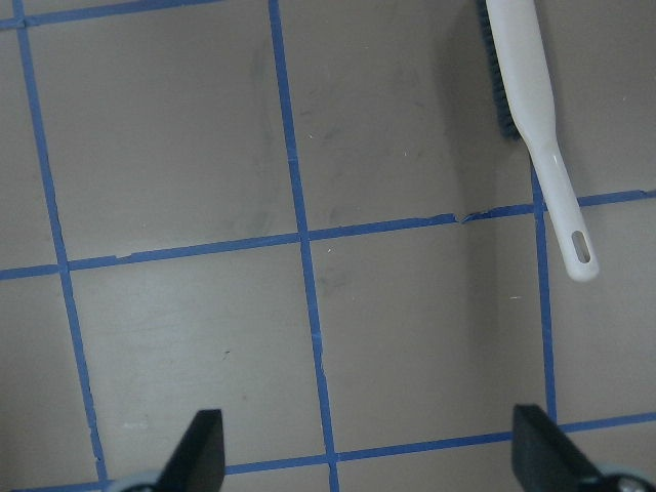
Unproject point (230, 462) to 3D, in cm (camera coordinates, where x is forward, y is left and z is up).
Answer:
(50.8, 11.2, -23.6)

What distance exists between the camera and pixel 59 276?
0.48 metres

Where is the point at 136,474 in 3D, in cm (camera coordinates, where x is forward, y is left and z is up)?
(50.8, 21.2, -24.9)

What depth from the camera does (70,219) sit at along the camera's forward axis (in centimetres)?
47.4

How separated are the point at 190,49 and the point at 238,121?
8.1 cm

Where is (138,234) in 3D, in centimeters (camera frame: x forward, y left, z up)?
(47.7, 19.7, 0.9)

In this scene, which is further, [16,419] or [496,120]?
[16,419]

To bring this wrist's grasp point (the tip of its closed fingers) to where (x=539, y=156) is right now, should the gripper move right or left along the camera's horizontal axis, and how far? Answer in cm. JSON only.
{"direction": "right", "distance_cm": 16.9}

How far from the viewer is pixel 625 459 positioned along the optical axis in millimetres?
513

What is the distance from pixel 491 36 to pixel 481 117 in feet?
0.25

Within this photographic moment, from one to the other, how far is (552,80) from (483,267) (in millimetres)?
196

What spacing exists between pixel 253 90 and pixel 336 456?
0.39 meters

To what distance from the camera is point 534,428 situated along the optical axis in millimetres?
130

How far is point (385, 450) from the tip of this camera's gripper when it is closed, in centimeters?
38.7

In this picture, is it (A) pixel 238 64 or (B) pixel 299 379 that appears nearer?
(A) pixel 238 64

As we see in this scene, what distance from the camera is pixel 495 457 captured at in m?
0.51

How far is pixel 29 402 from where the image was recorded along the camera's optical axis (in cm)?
49.7

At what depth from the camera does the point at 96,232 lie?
476mm

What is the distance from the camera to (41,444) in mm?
503

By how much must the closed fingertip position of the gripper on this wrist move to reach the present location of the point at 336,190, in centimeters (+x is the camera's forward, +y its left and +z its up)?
(31.5, 0.8, 11.3)

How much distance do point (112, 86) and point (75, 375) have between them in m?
0.30

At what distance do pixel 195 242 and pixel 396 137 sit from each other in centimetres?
22.7

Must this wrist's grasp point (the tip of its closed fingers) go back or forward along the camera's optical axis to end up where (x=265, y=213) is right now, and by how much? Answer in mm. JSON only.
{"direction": "forward", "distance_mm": 317}

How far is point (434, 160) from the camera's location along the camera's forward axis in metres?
0.47
